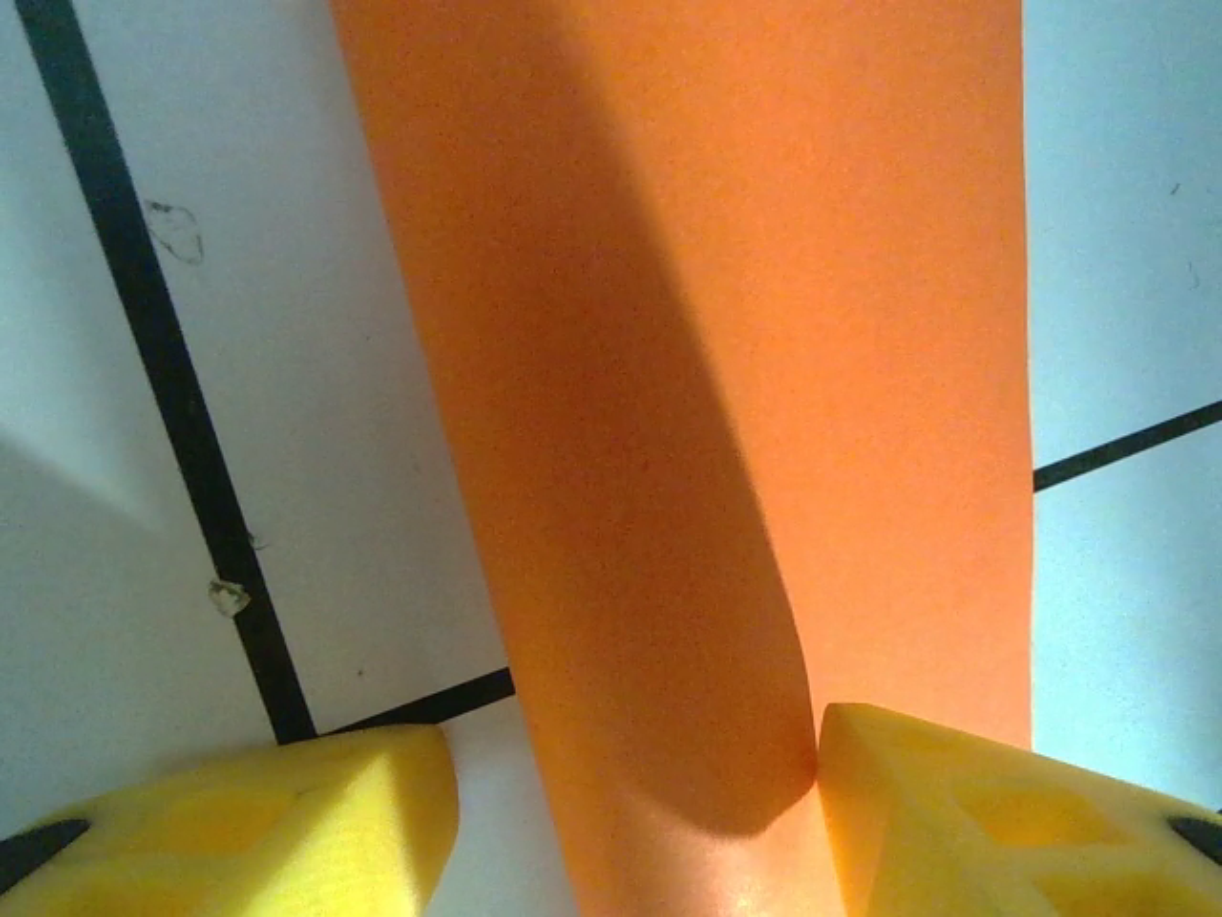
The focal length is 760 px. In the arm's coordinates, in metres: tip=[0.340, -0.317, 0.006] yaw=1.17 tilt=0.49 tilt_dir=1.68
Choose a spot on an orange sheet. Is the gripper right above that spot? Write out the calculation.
Orange sheet: at (711, 237)
Spot straight below the gripper: (615, 734)
Gap right in the picture ≈ 0.012 m
Gap up in the picture ≈ 0.061 m
Picture right, in the arm's axes = (cos(yaw), sin(yaw)) = (cos(1.17), sin(1.17)) = (0.390, 0.921)
Picture up, in the arm's axes = (-sin(yaw), cos(yaw)) = (-0.921, 0.390)
Move = gap right · picture right + gap up · picture up = 0.012 · (0.390, 0.921) + 0.061 · (-0.921, 0.390) = (-0.052, 0.035) m
Goal = tip + move = (0.340, -0.317) + (-0.052, 0.035) = (0.288, -0.282) m
Length of the move = √((-0.052)² + 0.035²) = 0.063 m
Lined up (within 0.02 m)? 0.063 ≥ 0.02, so no
